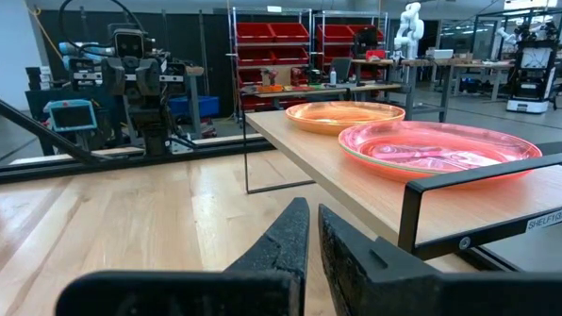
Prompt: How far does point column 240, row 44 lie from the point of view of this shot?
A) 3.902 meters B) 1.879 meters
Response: A

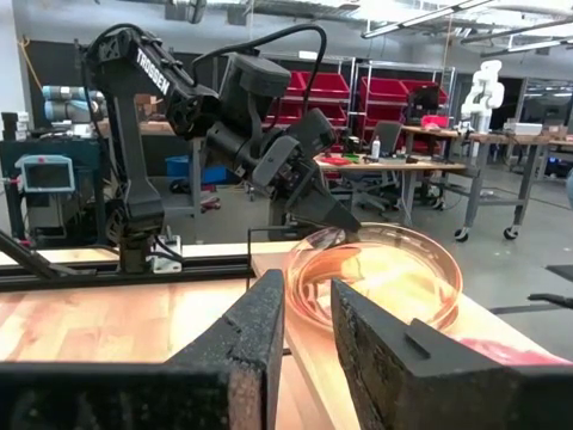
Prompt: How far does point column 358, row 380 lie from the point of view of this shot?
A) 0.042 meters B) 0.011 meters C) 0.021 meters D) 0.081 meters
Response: D

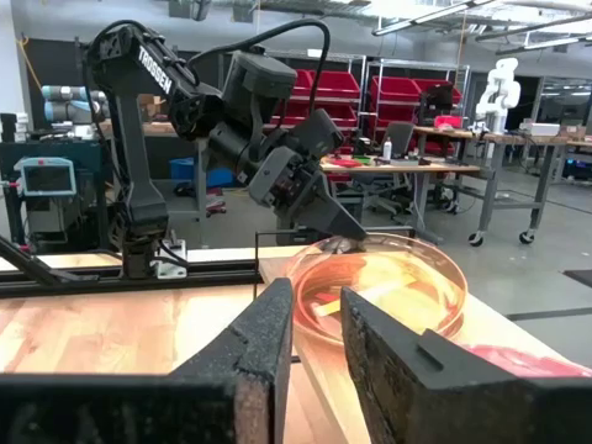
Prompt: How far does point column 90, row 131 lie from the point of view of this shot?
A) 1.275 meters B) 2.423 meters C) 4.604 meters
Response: B

